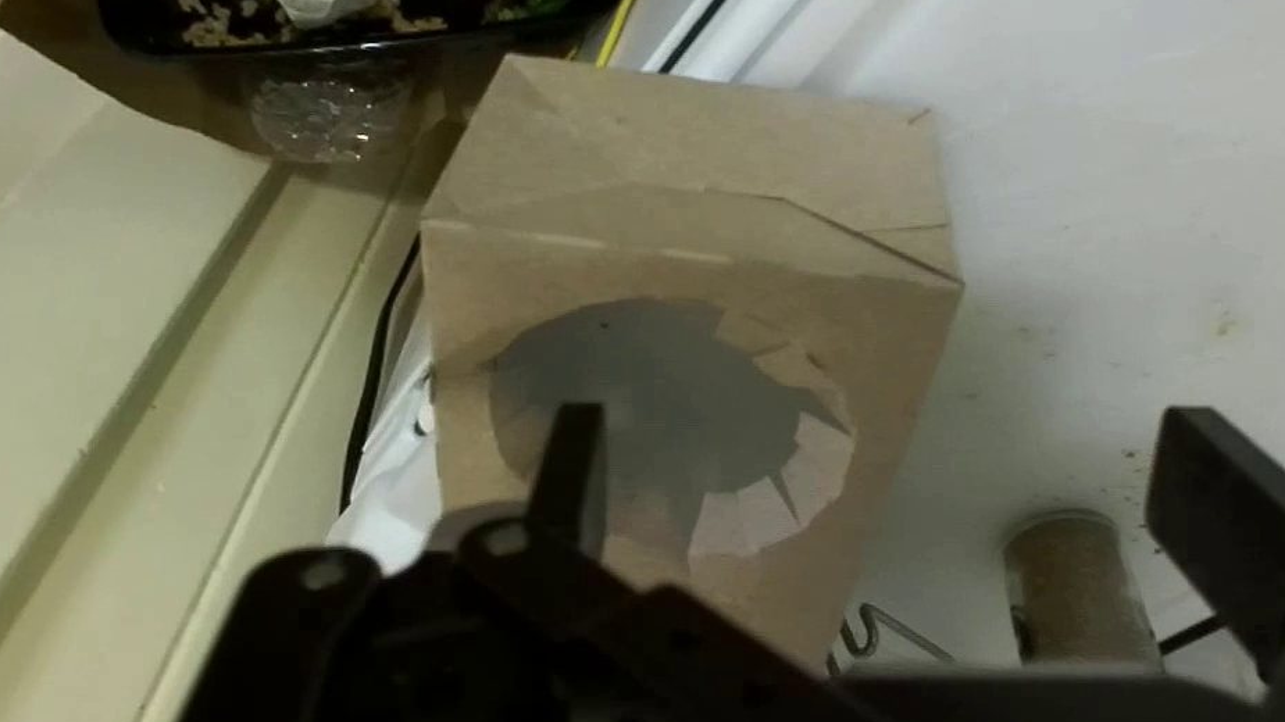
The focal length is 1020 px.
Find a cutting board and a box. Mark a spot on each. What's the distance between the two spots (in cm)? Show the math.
Cutting board: pixel (1231, 163), depth: about 25.8 cm
Box: pixel (698, 256), depth: about 19.7 cm
Gap across the image: about 13.9 cm
Depth gap = 25.8 - 19.7 = 6.1 cm
Total distance = sqrt(gap across the image^2 + depth gap^2) = sqrt(13.9^2 + 6.1^2) = 15.2 cm
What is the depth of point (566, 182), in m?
0.212
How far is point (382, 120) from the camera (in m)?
0.468
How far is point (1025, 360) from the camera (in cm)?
30.4
